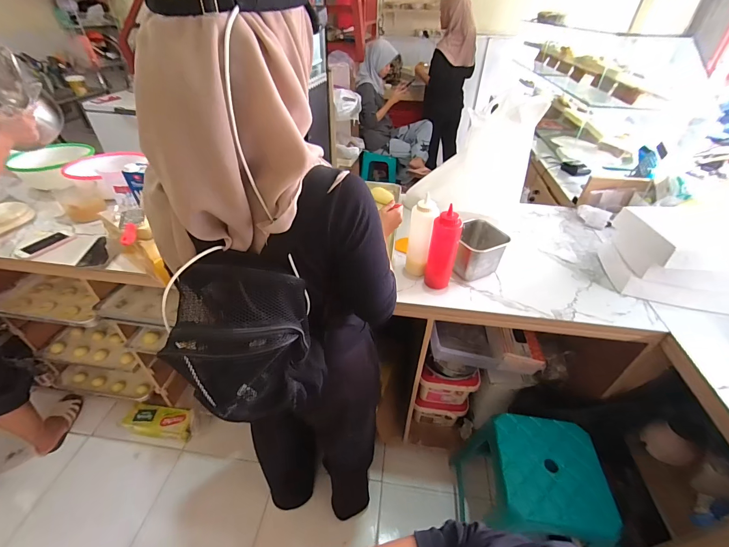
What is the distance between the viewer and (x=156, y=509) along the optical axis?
111.7cm

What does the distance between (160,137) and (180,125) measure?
0.04 meters

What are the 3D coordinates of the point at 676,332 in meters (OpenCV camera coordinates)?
(0.715, 0.136, 0.746)

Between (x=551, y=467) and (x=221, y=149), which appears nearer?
(x=221, y=149)

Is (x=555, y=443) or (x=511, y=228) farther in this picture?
(x=511, y=228)

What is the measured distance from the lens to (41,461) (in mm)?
1220

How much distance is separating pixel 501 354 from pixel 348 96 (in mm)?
2033

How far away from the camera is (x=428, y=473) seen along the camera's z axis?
1208mm

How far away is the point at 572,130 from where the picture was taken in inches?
86.48

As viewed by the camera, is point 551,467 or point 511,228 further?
point 511,228

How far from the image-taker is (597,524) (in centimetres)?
75.7

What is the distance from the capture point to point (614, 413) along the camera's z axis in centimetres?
96.0

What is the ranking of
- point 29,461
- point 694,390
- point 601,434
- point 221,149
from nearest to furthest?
point 221,149
point 694,390
point 601,434
point 29,461

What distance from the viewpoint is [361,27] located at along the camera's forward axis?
7.342 feet

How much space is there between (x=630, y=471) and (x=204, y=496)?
1.40m

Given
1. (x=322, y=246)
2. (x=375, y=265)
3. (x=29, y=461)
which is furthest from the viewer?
(x=29, y=461)

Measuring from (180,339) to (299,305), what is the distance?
7.07 inches

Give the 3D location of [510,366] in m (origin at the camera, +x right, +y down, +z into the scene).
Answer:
(0.457, 0.290, 1.014)

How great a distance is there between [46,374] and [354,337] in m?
1.46

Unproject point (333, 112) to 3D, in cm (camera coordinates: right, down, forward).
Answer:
(-22.0, -112.6, 227.4)

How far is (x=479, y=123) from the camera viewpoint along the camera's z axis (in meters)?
1.00

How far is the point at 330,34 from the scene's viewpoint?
2.37 m

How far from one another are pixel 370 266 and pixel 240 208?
215 millimetres
